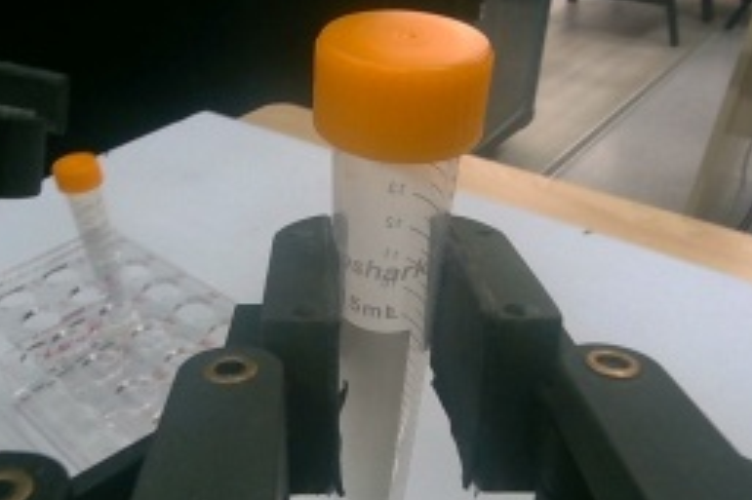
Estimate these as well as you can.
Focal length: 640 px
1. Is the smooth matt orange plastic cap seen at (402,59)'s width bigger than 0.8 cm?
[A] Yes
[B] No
[A] Yes
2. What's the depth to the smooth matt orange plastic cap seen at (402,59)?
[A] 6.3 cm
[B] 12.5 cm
[A] 6.3 cm
